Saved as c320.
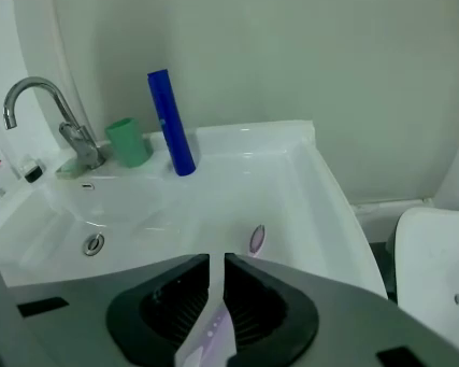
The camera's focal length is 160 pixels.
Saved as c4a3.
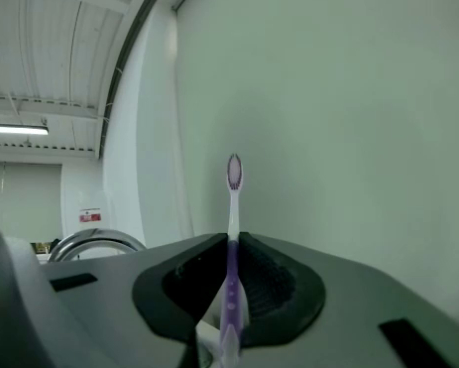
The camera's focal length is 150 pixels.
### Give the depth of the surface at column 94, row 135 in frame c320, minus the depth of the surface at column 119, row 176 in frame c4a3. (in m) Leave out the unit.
-0.218

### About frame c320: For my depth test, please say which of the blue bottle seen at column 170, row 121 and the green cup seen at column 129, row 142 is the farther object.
green cup

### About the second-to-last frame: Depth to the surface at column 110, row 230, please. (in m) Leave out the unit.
0.341

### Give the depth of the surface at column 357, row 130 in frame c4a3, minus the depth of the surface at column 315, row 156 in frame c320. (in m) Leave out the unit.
-0.074

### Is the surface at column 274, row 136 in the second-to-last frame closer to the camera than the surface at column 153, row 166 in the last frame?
yes

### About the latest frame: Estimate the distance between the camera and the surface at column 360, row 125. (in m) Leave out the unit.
0.174

